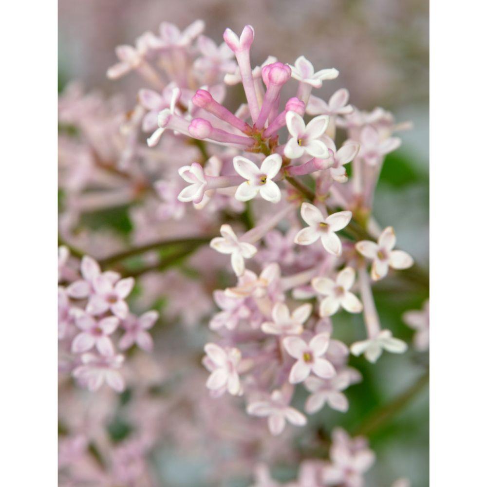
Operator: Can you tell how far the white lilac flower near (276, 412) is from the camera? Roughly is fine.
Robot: approximately 17 centimeters
